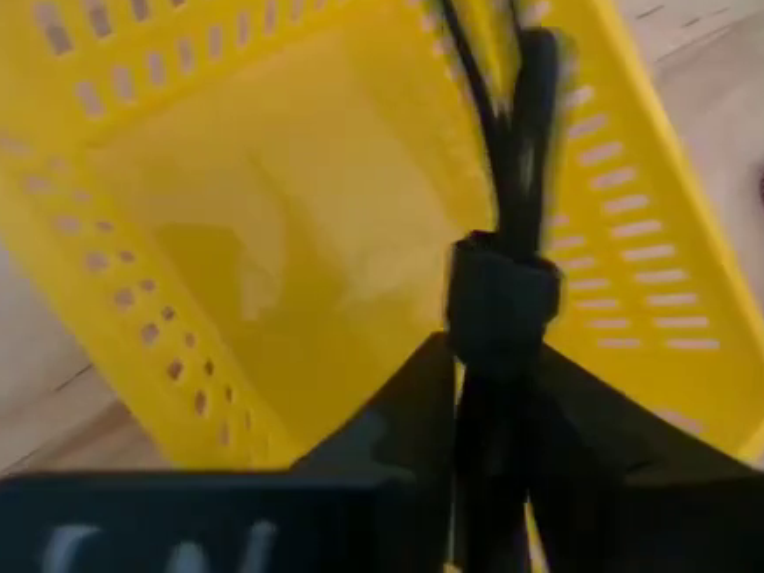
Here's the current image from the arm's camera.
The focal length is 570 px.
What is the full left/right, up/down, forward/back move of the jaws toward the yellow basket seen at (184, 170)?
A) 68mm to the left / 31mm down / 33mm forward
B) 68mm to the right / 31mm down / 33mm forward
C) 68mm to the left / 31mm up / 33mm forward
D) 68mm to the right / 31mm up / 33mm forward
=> C
